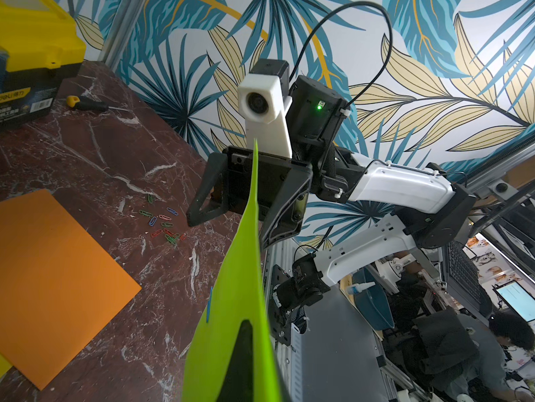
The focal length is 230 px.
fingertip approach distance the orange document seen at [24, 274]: 15cm.
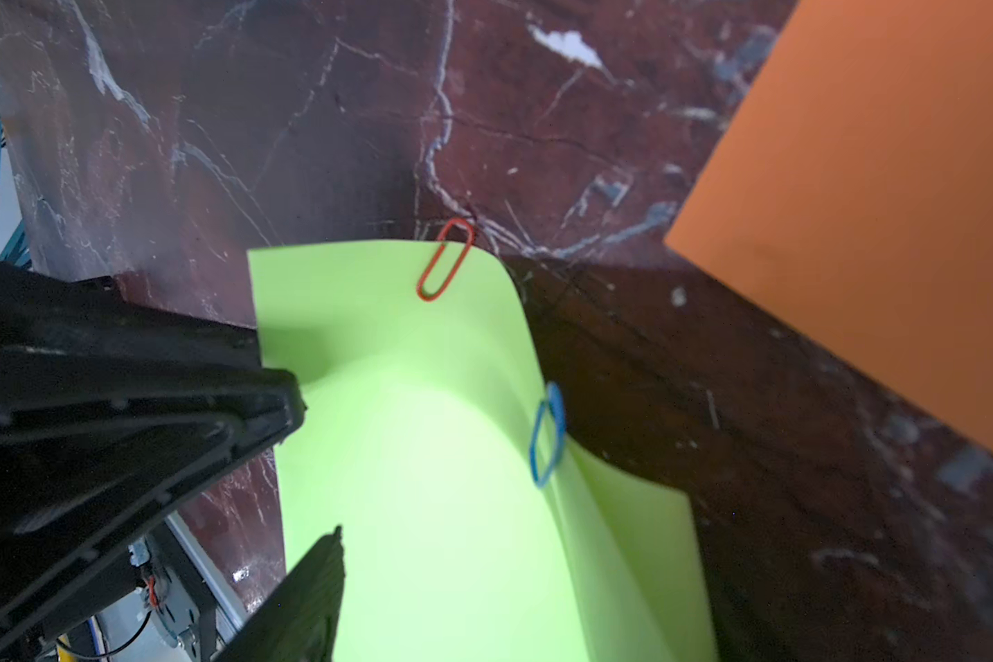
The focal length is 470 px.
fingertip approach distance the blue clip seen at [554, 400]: 2cm.
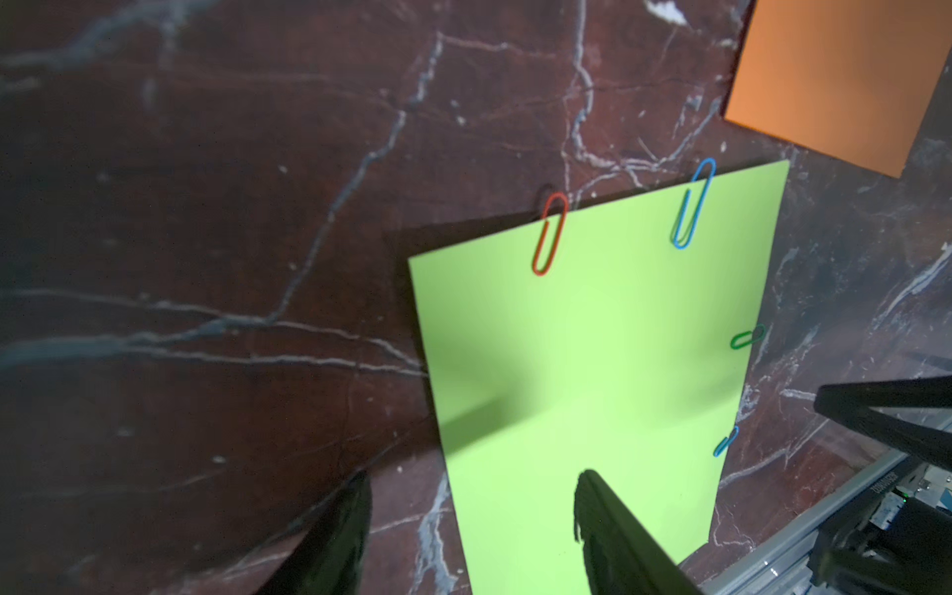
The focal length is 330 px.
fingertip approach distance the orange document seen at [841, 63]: 9cm.
